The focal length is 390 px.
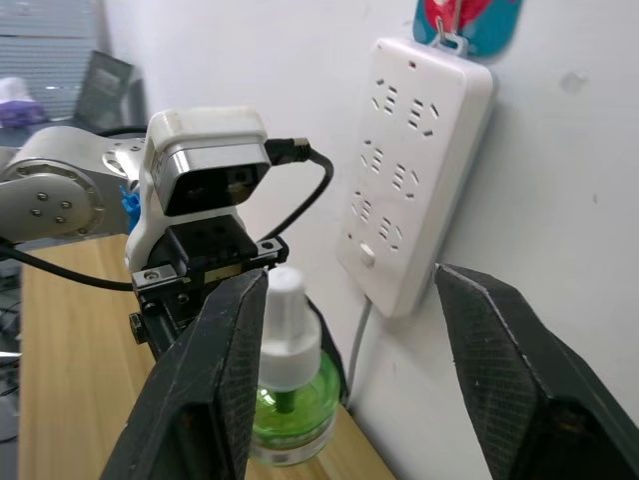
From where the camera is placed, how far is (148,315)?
17.4 cm

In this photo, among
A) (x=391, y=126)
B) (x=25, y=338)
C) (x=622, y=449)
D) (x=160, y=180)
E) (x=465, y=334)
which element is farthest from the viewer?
(x=25, y=338)

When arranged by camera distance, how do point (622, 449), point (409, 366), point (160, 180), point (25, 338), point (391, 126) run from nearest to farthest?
point (622, 449), point (160, 180), point (391, 126), point (409, 366), point (25, 338)

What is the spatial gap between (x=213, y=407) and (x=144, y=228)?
0.14 m

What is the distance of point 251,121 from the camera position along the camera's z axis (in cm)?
16.2

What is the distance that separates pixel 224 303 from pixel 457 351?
5.3 centimetres

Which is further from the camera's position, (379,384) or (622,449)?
(379,384)

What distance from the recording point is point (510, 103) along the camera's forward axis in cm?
18.6

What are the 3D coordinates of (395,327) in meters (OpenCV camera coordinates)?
(0.059, 0.070, 0.307)

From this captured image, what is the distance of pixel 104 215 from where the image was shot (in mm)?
242

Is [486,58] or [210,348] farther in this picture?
[486,58]

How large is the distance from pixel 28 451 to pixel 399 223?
35.6 centimetres

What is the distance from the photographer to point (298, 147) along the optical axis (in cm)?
20.7

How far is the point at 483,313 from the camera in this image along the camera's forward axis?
0.248 ft

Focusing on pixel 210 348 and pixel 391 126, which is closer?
pixel 210 348

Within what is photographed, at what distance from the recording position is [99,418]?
0.35 m

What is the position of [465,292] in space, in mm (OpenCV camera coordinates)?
(32, 12, 85)

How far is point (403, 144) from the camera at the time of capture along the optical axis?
218 millimetres

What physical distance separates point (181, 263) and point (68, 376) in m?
0.31

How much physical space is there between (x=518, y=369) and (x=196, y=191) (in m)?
0.14

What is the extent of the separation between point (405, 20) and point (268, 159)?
13.2 centimetres

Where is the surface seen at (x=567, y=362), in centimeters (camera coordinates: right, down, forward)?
(3.9, 2.0, 6.2)

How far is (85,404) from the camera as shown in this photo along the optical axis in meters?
0.36
